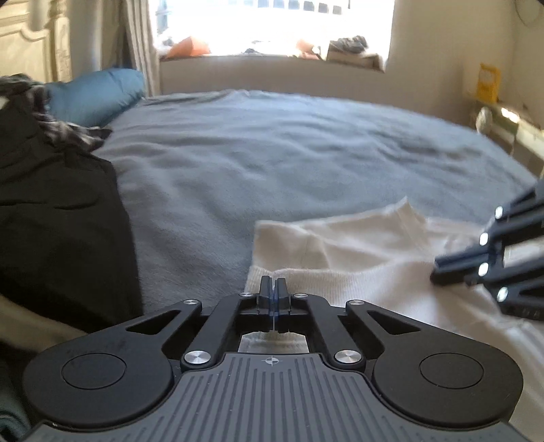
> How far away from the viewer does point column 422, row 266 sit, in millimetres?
roughly 180 millimetres
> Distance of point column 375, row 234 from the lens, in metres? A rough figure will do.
roughly 0.23 metres
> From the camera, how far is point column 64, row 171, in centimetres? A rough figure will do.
roughly 22 centimetres
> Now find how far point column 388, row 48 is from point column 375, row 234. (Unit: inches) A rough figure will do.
roughly 63 inches
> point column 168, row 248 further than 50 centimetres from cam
no
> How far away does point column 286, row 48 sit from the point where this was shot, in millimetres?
roughly 1649 millimetres
